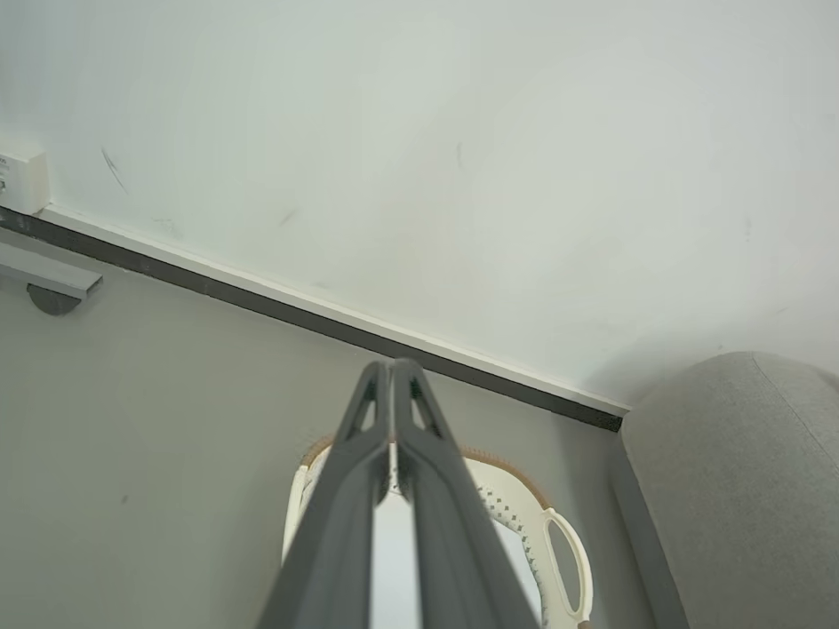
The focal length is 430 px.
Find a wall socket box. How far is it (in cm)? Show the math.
Location: (11, 163)
Opposite edges: (6, 137), (12, 210)
Span in the image = √((12 − 6)² + (210 − 137)²) = 73 px
Real span ≈ 10.4 cm
Depth = focal length × real span / span in the image = 430 × 10.4 / 73 = 61.3 cm
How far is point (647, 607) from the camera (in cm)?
60.6
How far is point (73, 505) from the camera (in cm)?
46.5
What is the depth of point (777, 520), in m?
0.448
